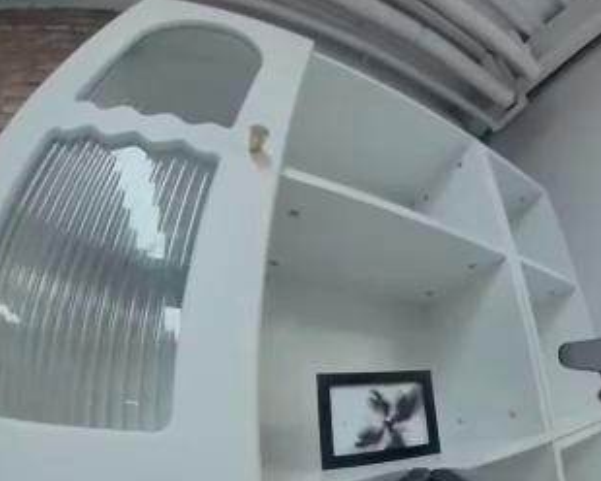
### Quick one: depth of pixel (x=592, y=177)? Roughly is fine.
Around 725 millimeters

### How do pixel (x=536, y=163) and pixel (x=161, y=416) compare, which is closer to the camera?
Pixel (x=161, y=416)

### Compare the depth of pixel (x=239, y=111) and pixel (x=239, y=427); which is closer to the camera?
Pixel (x=239, y=427)

### How far is pixel (x=561, y=410) from where the picture was taken? Roughly is fine.
Around 393 millimeters

### Compute the depth of pixel (x=270, y=408) in camera coordinates. Roughly is fine.
Around 417 millimeters

### Compute the norm of the vector from pixel (x=561, y=410) to pixel (x=239, y=111). Roughly is fine.
Around 808 millimeters

